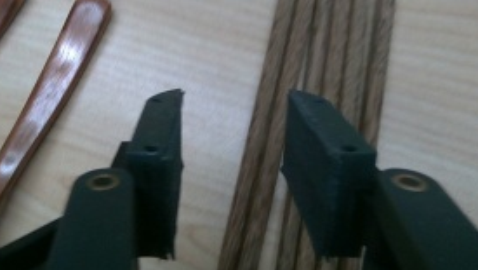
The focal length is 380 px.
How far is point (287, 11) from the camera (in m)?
0.153
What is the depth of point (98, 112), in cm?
14.9
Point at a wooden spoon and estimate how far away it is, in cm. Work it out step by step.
Pixel: (89, 16)
Edges: (23, 109), (51, 124)
Size in pixels = sqrt((51 - 23)**2 + (124 - 109)**2) = 32 px
Real size ~ 1.2 cm
Distance = focal length * real size / size in pixels = 380 * 1.2 / 32 = 14.2 cm
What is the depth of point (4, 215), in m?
0.138
